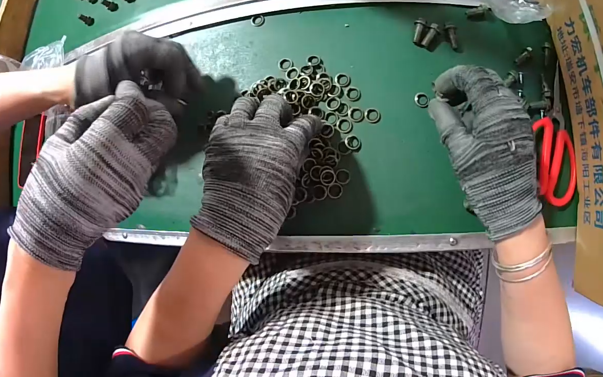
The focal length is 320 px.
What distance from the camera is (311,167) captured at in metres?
0.310

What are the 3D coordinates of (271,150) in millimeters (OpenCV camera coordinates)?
(-22, -28, 229)

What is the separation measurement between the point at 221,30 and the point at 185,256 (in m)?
0.265

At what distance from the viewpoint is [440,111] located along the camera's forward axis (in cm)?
23.8

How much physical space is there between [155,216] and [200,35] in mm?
231

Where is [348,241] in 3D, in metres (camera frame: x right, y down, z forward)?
(0.046, 0.052, 0.307)

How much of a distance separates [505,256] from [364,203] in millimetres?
145

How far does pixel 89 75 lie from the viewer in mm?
236

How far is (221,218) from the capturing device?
227mm

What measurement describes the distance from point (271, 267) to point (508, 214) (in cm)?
31.5

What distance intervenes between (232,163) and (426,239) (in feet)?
0.646

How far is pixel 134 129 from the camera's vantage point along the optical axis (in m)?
0.169

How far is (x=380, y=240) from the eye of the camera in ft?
0.985

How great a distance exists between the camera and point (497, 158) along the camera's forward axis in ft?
0.625

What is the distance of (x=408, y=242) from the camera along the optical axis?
11.60 inches

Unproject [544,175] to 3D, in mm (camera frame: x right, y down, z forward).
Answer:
(252, -15, 254)

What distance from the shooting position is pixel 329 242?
31.0 centimetres
